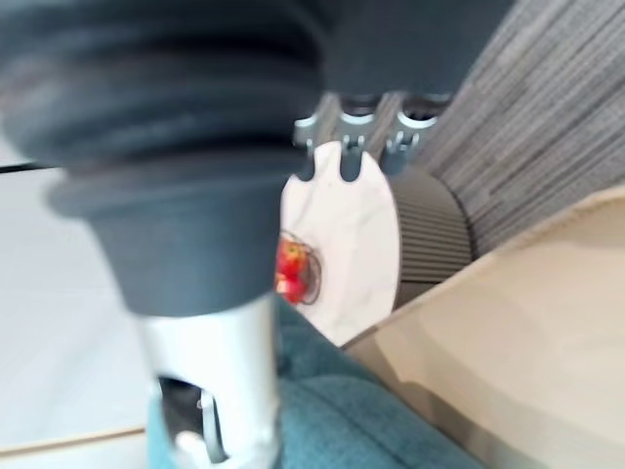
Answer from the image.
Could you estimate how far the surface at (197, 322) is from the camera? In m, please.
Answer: I'd say 0.072 meters.
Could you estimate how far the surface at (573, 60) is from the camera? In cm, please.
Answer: Maybe 53.7 centimeters.
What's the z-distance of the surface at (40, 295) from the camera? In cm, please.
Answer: It's 76.6 centimeters away.
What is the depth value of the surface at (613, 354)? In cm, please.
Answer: The camera is 12.9 centimeters from the surface at (613, 354).
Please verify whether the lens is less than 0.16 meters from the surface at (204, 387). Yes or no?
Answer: Yes
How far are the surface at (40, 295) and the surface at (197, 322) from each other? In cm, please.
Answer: About 96.3 centimeters, straight-line.
